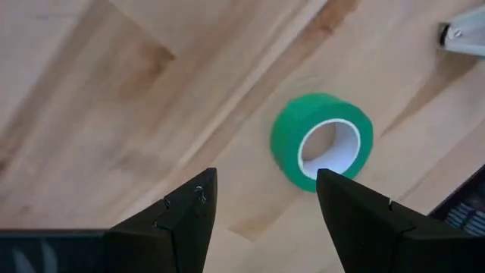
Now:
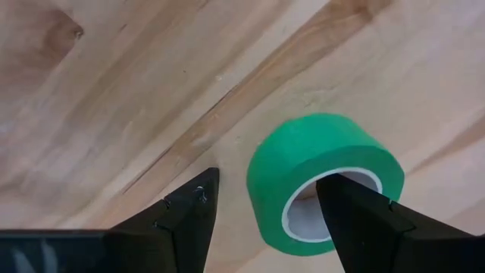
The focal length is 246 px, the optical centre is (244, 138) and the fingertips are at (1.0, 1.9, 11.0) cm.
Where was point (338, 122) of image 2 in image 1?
[324, 95]
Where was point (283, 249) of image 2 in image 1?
[303, 187]
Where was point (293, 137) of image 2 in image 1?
[297, 107]
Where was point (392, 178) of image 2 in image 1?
[364, 127]
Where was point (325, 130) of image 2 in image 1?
[316, 99]
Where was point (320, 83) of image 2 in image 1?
[309, 73]
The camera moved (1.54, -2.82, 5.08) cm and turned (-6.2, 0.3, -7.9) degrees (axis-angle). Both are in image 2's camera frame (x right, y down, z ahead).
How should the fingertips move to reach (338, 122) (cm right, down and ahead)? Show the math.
In image 1: (324, 95)
Lens distortion: small
With the camera's turn undone = (324, 95) rotated by (6.2, -0.3, 7.9) degrees = (331, 79)
Shift in y = 79 - 122 = -43 px
Pixels from centre = 79 - 138 = -59 px
Depth = (focal length * move down - pixels from centre * move ahead) / shift = (246 * (-2.82) - (-59) * 5.08) / (-43) = (-693.72 - (-299.72)) / (-43) = -394 / (-43) = 9.2 cm
Right of the camera = (x - centre x) * depth / focal length = (338 - 244) * 9.2 / 246 = 3.5 cm
Down from the camera = (y - centre y) * depth / focal length = (122 - 138) * 9.2 / 246 = -0.6 cm
From the fingertips = (right, down, depth) - fingertips = (3.5, -0.6, 9.2) - (1.0, 1.9, 11.0) = (2.5, -2.5, -1.8) cm
Between the fingers? no
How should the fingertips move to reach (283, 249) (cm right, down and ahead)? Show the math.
In image 1: (303, 187)
Lens distortion: small
With the camera's turn undone = (303, 187) rotated by (6.2, -0.3, 7.9) degrees = (295, 167)
Shift in y = 167 - 249 = -82 px
Pixels from centre = 167 - 138 = 29 px
Depth = (focal length * move down - pixels from centre * move ahead) / shift = (246 * (-2.82) - 29 * 5.08) / (-82) = (-693.72 - 147.32) / (-82) = -841.04 / (-82) = 10.3 cm
Right of the camera = (x - centre x) * depth / focal length = (283 - 244) * 10.3 / 246 = 1.6 cm
Down from the camera = (y - centre y) * depth / focal length = (249 - 138) * 10.3 / 246 = 4.6 cm
From the fingertips = (right, down, depth) - fingertips = (1.6, 4.6, 10.3) - (1.0, 1.9, 11.0) = (0.6, 2.7, -0.7) cm
Between the fingers? no
